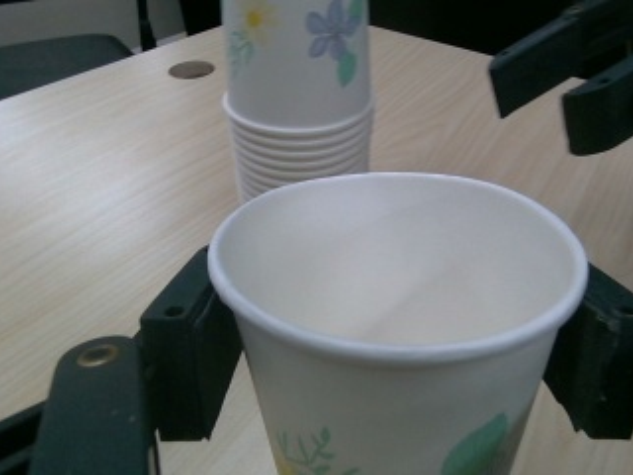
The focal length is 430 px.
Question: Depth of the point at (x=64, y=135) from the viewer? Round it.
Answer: about 38 cm

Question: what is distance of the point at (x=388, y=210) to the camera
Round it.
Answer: about 10 cm

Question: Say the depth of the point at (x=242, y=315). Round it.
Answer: about 7 cm

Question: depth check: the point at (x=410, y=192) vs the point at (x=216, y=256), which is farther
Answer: the point at (x=410, y=192)

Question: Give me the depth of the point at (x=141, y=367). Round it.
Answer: about 7 cm

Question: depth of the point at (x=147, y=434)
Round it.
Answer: about 5 cm

